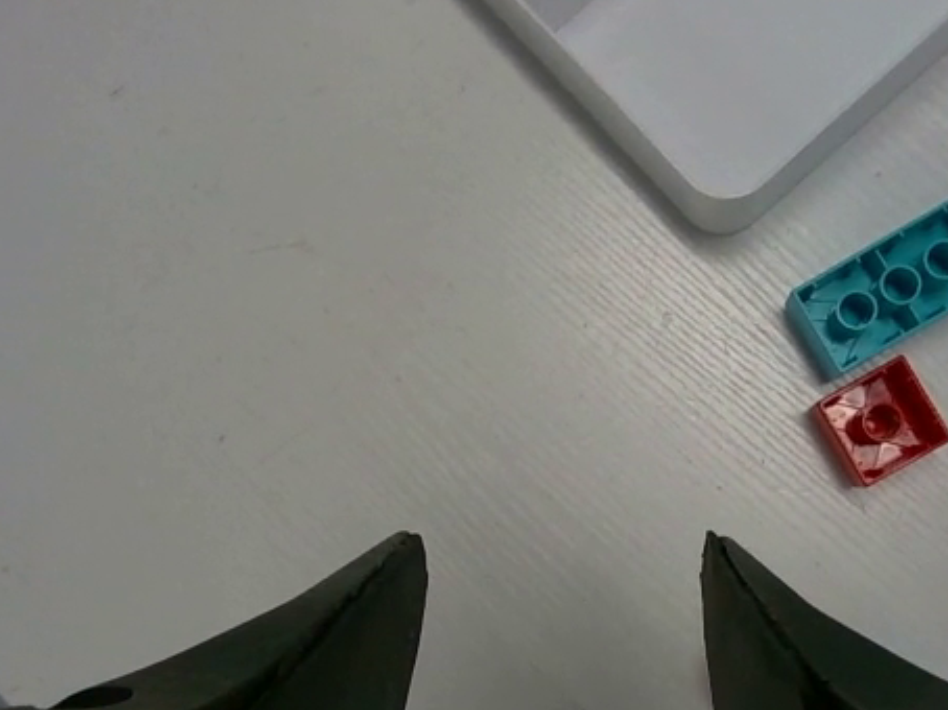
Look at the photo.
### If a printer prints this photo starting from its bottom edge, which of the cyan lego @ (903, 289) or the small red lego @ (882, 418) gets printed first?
the small red lego

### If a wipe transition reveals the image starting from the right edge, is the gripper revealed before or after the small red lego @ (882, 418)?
after

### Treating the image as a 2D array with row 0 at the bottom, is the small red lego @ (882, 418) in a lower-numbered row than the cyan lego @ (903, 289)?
yes

